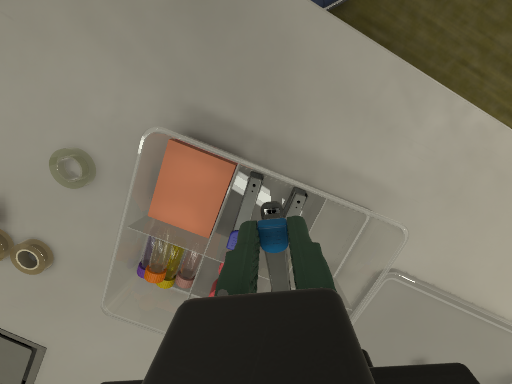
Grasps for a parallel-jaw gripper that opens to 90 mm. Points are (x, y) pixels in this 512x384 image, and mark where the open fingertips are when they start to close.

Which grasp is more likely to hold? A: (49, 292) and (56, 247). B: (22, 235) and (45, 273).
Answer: B

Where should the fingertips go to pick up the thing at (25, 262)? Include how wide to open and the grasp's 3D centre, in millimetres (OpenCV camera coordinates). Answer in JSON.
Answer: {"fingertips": [[21, 238], [49, 269]], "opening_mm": 50, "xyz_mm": [-277, 79, 316]}

